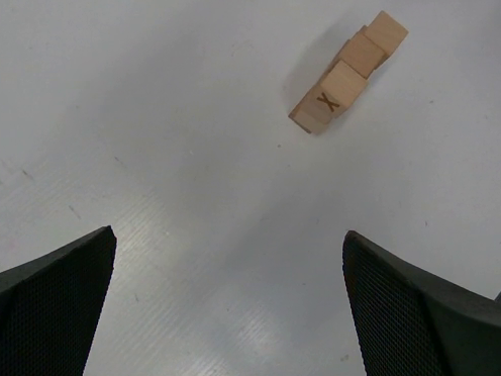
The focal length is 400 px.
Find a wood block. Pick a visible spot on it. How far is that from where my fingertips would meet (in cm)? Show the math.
Where the fingertips would meet: pixel (226, 235), depth ≈ 14.9 cm
Wood block: pixel (386, 31), depth ≈ 33.0 cm
Ahead = object depth - fingertip depth = 33.0 - 14.9 = 18.1 cm
Right of the fingertips ≈ 12.7 cm
Down from the fingertips ≈ -14.9 cm
Total distance = √(ahead² + right² + down²) = √(18.1² + 12.7² + (-14.9)²) = 26.7 cm
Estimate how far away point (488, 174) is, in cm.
43.9
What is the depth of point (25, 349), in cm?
9.0
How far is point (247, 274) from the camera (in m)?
0.391
